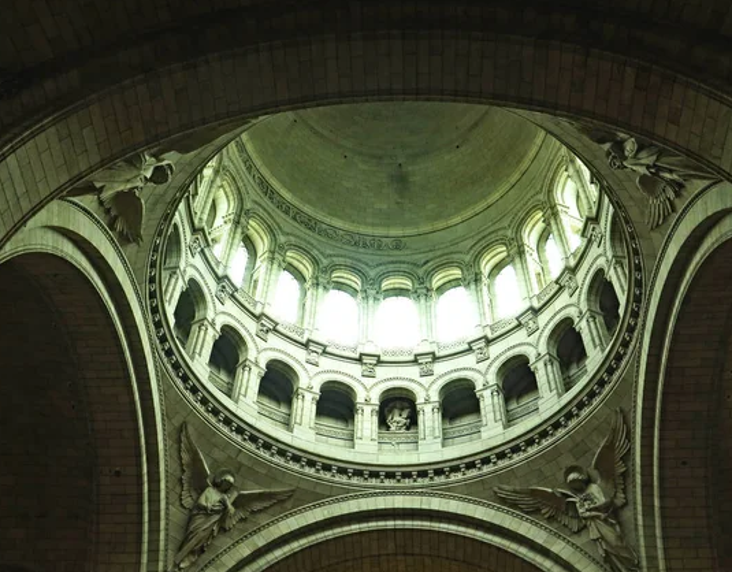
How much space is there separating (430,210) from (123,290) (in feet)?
42.6

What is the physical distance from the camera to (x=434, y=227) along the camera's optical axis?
993 inches

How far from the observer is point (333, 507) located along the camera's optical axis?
17776mm

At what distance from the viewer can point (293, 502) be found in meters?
17.8

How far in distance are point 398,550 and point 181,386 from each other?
578 cm

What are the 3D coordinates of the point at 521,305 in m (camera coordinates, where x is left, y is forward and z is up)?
(-4.02, 21.36, -0.51)

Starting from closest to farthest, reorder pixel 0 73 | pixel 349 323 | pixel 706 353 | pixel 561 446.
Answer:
pixel 0 73 < pixel 706 353 < pixel 561 446 < pixel 349 323

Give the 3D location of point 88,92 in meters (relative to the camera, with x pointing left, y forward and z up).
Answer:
(3.04, 9.17, 2.12)

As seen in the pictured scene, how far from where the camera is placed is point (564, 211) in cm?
2119

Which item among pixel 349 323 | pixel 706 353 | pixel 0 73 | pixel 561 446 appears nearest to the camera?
pixel 0 73

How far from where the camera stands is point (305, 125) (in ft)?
85.0

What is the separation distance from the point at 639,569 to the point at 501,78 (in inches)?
398

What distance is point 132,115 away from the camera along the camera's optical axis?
966cm

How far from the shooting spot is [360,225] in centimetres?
2545

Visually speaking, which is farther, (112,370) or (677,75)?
(112,370)

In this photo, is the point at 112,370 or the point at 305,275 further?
the point at 305,275

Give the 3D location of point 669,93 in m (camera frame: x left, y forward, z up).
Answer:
(-3.38, 9.22, 2.14)

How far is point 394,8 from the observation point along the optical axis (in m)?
9.63

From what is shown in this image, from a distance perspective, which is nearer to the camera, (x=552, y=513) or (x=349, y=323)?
(x=552, y=513)

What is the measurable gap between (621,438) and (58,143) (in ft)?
39.0

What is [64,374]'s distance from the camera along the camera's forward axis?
15283mm

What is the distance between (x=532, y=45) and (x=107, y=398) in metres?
10.2

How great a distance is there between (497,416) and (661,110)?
11.3 m
